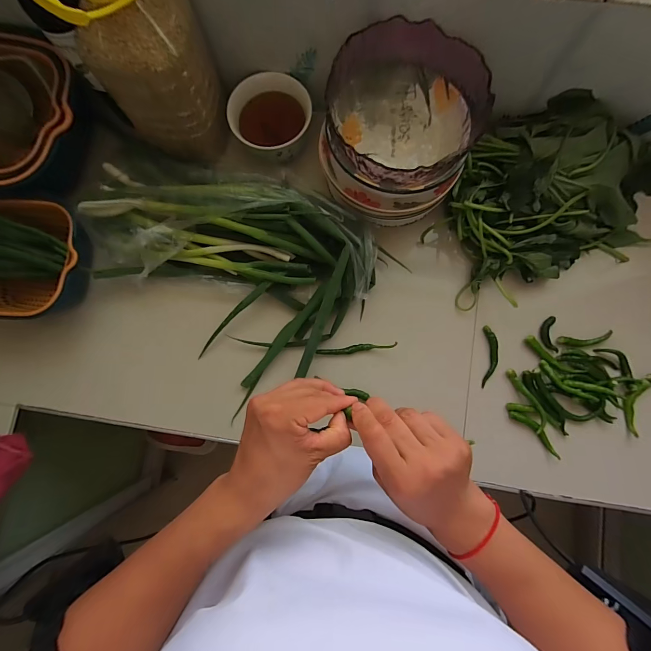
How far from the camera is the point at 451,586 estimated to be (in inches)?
8.25

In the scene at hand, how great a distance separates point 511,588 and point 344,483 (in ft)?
0.505

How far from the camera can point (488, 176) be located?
48.7 centimetres

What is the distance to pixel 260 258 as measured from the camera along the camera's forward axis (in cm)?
51.4

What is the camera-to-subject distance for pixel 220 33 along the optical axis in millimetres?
469

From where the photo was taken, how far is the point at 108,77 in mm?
402

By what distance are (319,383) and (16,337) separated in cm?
59.8

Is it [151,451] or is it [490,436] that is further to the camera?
[151,451]

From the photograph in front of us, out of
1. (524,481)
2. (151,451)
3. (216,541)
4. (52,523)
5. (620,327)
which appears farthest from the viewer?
(151,451)

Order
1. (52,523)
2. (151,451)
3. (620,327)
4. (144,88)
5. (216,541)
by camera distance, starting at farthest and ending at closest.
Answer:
1. (151,451)
2. (52,523)
3. (620,327)
4. (144,88)
5. (216,541)

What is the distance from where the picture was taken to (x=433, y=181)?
41.1cm

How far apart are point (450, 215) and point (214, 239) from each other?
361mm

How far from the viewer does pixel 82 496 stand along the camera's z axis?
78.1 centimetres

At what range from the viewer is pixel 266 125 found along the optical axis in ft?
1.739

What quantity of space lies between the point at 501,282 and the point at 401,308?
5.80 inches

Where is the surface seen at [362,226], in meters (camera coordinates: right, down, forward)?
(0.052, -0.140, 0.476)

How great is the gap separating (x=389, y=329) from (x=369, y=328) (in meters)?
0.031

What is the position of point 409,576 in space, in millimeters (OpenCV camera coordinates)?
(55, 163, 219)

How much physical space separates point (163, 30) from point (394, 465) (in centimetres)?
51.1

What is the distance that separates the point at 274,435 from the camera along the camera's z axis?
0.781 feet

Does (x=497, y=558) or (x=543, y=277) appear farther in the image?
(x=543, y=277)

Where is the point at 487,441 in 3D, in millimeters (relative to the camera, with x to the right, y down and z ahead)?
(238, 171, 494)

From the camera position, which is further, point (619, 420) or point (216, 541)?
point (619, 420)
